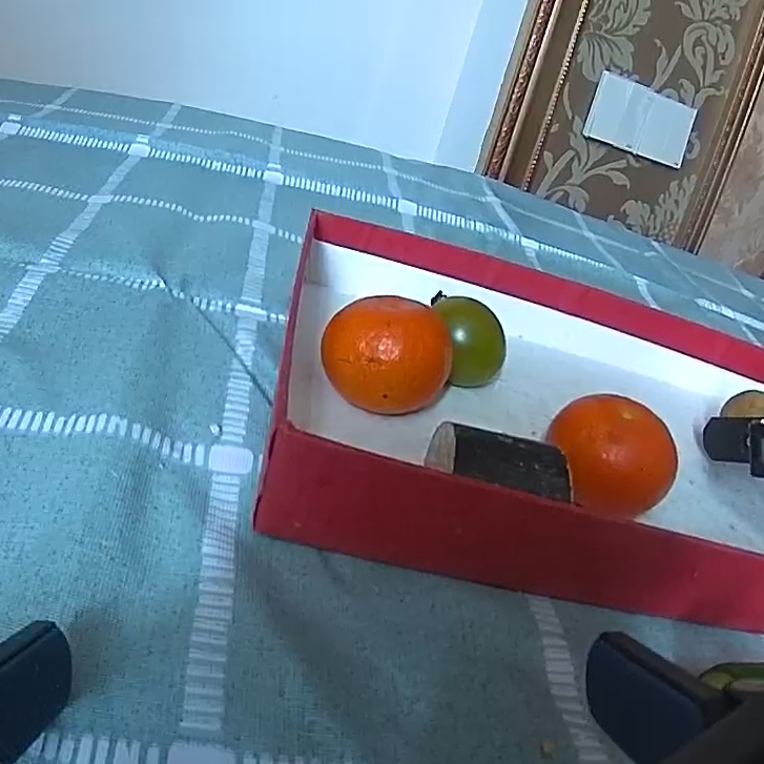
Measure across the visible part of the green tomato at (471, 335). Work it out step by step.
Physical span: about 3.5 cm
Edges: (463, 297), (482, 385)
Apparent span = sqrt((482 - 463)^2 + (385 - 297)^2) = 90 px
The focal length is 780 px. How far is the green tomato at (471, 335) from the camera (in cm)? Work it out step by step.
Distance = focal length * physical span / apparent span = 780 * 3.5 / 90 = 30.3 cm
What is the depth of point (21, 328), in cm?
26.2
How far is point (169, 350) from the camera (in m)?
0.273
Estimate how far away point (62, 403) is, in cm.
23.2
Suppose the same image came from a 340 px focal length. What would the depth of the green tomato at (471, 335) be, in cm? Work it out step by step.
Distance = focal length * physical span / apparent span = 340 * 3.5 / 90 = 13.2 cm
